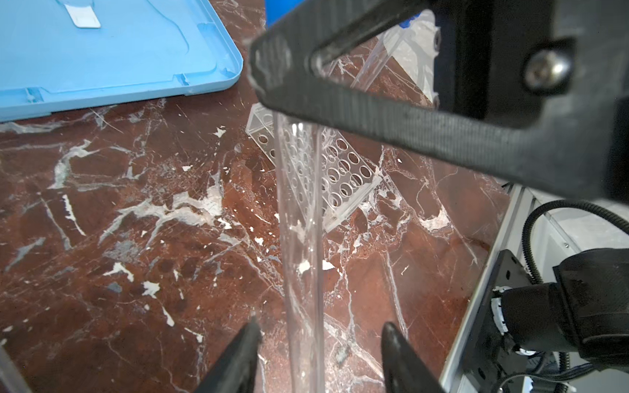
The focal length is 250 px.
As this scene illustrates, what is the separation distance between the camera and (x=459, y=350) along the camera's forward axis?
259mm

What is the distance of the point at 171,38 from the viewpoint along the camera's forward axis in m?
0.27

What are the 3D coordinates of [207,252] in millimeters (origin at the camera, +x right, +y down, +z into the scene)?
(-85, 42, 198)

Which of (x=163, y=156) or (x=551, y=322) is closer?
(x=163, y=156)

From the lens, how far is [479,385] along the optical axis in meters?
0.24

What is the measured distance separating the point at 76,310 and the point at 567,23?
0.24m

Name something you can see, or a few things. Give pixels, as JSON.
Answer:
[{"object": "clear many-holed rack", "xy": [344, 171]}]

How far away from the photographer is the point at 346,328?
0.22 meters

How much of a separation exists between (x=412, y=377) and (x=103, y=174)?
0.763 ft

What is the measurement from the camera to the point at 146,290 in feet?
0.56

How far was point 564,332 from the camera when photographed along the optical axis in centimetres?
23.2

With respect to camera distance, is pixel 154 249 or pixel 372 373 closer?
pixel 154 249

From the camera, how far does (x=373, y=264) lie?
26.0cm

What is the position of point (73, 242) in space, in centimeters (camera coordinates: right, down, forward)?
(-16.0, 2.8, 16.6)

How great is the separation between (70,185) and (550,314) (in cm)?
43.1

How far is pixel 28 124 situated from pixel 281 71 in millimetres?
236

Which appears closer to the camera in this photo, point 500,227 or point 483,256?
point 483,256

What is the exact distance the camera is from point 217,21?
0.29m
